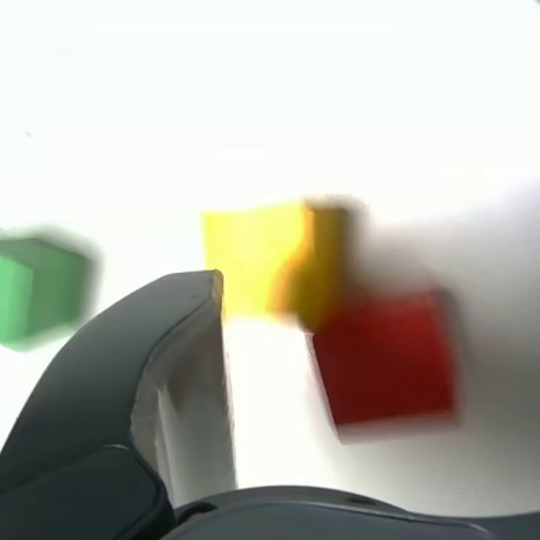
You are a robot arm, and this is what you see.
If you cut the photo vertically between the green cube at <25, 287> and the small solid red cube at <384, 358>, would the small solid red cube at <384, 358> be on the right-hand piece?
yes
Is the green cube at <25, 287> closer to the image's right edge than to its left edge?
no
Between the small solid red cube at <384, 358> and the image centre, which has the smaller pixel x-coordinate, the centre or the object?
the centre
